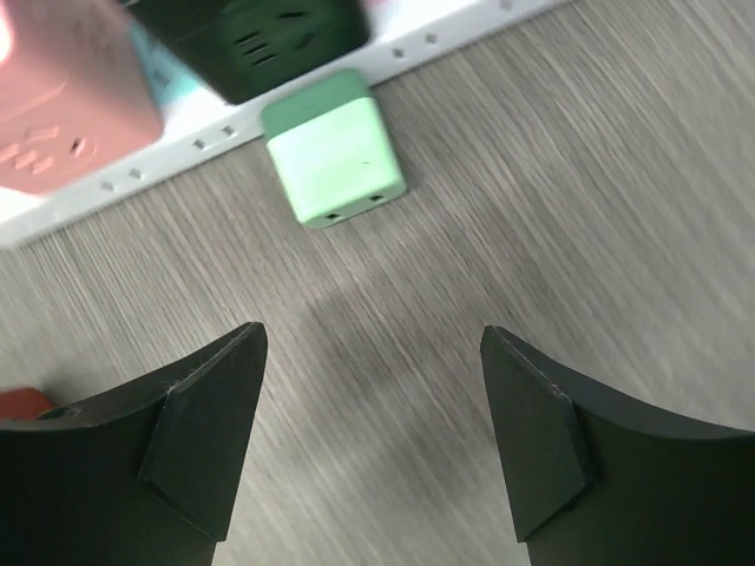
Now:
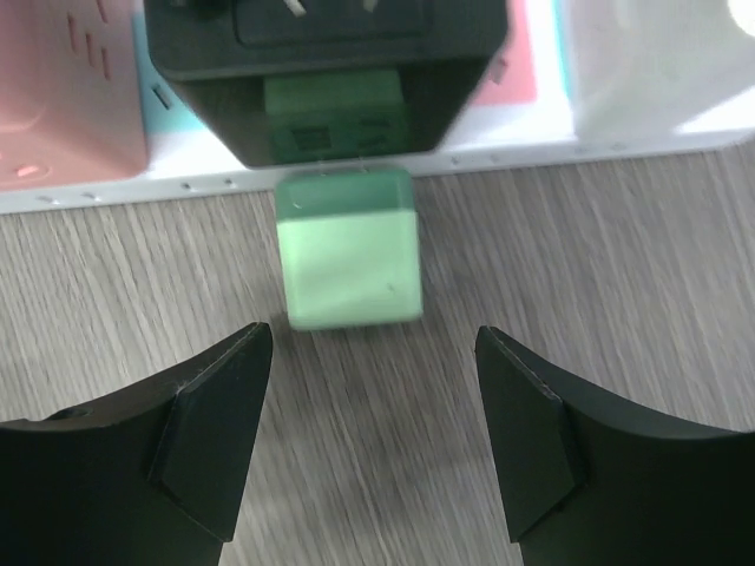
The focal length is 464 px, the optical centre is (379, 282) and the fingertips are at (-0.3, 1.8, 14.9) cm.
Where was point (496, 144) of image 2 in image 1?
[423, 22]
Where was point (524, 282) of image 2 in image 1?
[500, 142]
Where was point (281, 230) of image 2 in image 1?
[271, 147]
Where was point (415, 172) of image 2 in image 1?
[374, 78]
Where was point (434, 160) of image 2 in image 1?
[378, 54]
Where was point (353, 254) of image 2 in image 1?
[330, 147]
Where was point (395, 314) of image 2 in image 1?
[378, 185]
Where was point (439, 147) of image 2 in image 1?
[373, 37]
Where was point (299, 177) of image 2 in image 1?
[274, 102]
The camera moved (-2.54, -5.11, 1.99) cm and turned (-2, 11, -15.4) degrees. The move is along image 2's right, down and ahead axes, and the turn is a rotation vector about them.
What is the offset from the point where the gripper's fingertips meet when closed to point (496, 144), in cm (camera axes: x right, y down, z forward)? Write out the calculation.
Match in image 1: (423, 22)
Lens distortion: small
Without the rotation = (423, 22) rotated by (2, -11, 15.4) degrees = (405, 14)
Parallax in y = 14 - 144 = -130 px
Pixels from centre = 14 - 282 = -268 px
Depth = (focal length * move down - pixels from centre * move ahead) / parallax = (464 * (-5.11) - (-268) * 1.99) / (-130) = (-2371.04 - (-533.32)) / (-130) = -1837.72 / (-130) = 14.1 cm
Right of the camera = (x - centre x) * depth / focal length = (496 - 379) * 14.1 / 464 = 3.6 cm
Down from the camera = (y - centre y) * depth / focal length = (144 - 282) * 14.1 / 464 = -4.2 cm
Offset = (right, down, depth) - fingertips = (3.6, -4.2, 14.1) - (-0.3, 1.8, 14.9) = (3.9, -6.0, -0.8) cm
Would closing now pinch that exact spot? no
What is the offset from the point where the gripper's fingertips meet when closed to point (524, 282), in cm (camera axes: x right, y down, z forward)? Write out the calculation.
Match in image 1: (500, 142)
Lens distortion: small
Without the rotation = (500, 142) rotated by (2, -11, 15.4) degrees = (444, 155)
Parallax in y = 155 - 282 = -127 px
Pixels from centre = 155 - 282 = -127 px
Depth = (focal length * move down - pixels from centre * move ahead) / parallax = (464 * (-5.11) - (-127) * 1.99) / (-127) = (-2371.04 - (-252.73)) / (-127) = -2118.31 / (-127) = 16.7 cm
Right of the camera = (x - centre x) * depth / focal length = (524 - 379) * 16.7 / 464 = 5.2 cm
Down from the camera = (y - centre y) * depth / focal length = (282 - 282) * 16.7 / 464 = 0.0 cm
Offset = (right, down, depth) - fingertips = (5.2, 0.0, 16.7) - (-0.3, 1.8, 14.9) = (5.5, -1.8, 1.8) cm
Would closing now pinch that exact spot? no
